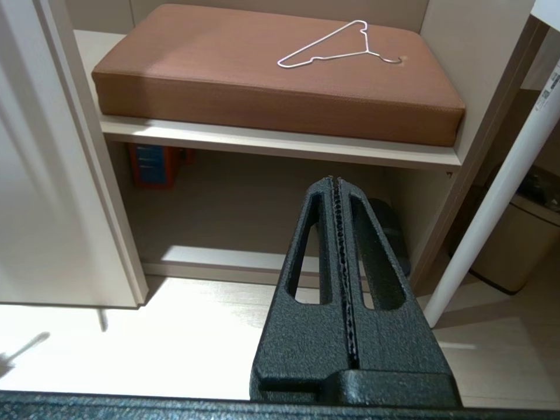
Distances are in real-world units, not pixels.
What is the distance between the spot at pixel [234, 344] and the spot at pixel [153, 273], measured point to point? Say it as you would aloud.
twenty-eight centimetres
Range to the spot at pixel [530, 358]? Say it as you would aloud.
eighty-three centimetres
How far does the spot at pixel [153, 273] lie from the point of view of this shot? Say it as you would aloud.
ninety-six centimetres
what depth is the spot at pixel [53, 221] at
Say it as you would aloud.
seventy-one centimetres
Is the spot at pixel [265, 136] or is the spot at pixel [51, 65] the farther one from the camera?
the spot at pixel [265, 136]
